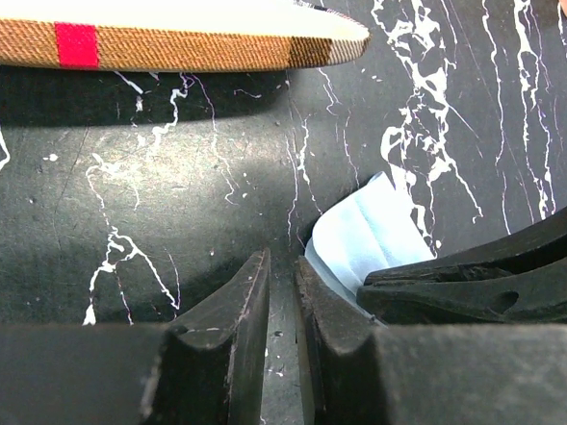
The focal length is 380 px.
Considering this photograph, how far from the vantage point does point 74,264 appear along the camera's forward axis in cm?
14.0

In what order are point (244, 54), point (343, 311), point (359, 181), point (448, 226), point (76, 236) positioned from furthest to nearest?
1. point (448, 226)
2. point (359, 181)
3. point (76, 236)
4. point (244, 54)
5. point (343, 311)

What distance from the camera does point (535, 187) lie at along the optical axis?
267 millimetres

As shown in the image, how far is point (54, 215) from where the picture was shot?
138mm

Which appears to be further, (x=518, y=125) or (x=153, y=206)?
(x=518, y=125)

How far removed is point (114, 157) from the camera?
14.7 cm

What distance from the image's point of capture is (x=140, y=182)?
0.151 meters

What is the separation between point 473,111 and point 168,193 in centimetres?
19.7

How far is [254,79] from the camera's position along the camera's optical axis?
0.574 ft

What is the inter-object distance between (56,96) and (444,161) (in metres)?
0.202

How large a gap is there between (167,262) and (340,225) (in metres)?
0.085

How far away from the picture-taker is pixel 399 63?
0.214 m

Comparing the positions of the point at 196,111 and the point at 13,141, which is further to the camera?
the point at 196,111

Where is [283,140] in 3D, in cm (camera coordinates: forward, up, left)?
(18.0, 3.4, 0.0)

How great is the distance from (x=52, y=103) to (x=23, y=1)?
0.047 metres

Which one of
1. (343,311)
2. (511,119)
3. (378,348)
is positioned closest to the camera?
(378,348)

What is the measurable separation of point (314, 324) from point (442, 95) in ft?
0.648

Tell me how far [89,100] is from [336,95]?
11.5cm

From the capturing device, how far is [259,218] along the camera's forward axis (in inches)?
6.82

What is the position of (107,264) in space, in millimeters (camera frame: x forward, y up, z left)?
(145, -20, 68)

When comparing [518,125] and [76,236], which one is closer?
[76,236]

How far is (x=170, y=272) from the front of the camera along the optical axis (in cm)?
15.5

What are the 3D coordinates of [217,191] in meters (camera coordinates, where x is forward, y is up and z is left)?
(0.165, 0.009, 0.029)
